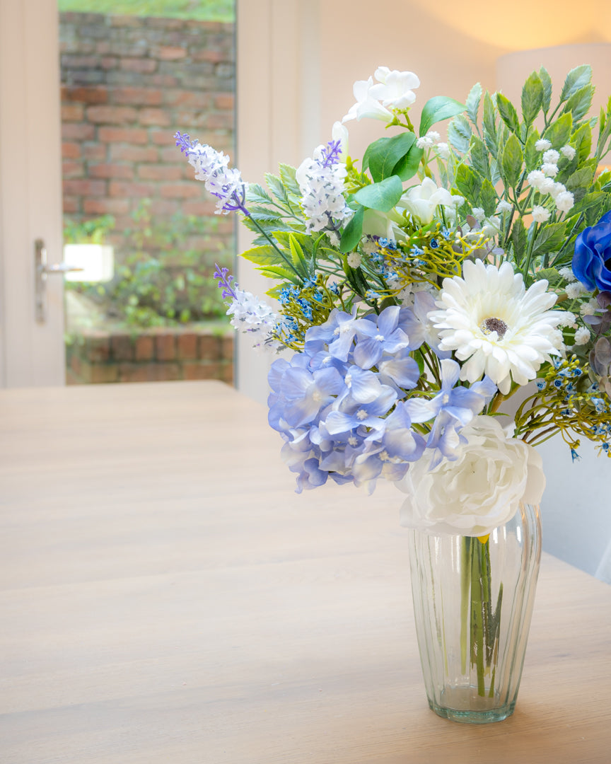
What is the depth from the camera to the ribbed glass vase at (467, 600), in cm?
58.2
